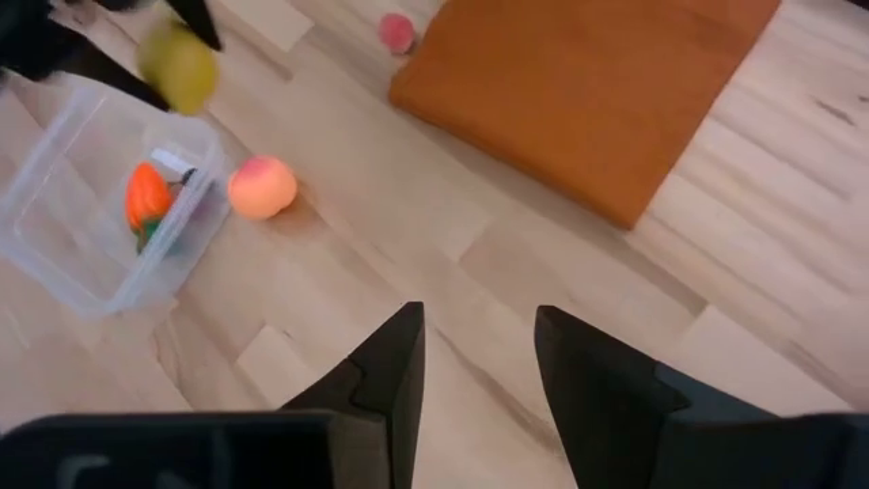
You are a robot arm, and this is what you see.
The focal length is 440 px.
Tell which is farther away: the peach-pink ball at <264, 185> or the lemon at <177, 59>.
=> The peach-pink ball.
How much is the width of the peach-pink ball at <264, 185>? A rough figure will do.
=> Around 5 cm.
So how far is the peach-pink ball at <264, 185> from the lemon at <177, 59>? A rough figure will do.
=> Around 11 cm.
